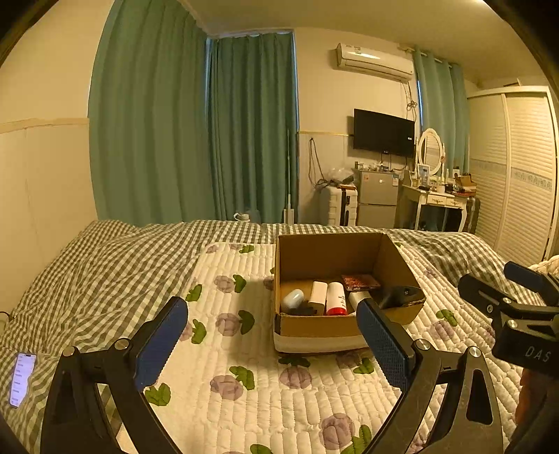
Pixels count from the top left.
point (x=173, y=164) depth ... 139 cm
point (x=354, y=68) to point (x=125, y=188) dist ... 237 cm
proximity winner point (x=322, y=335) vs point (x=284, y=77) ... point (x=322, y=335)
point (x=354, y=68) distance to camera ... 162 cm
nearer of point (x=189, y=415) and point (x=125, y=188) ... point (x=189, y=415)
estimated depth of point (x=306, y=205) ... 227 cm
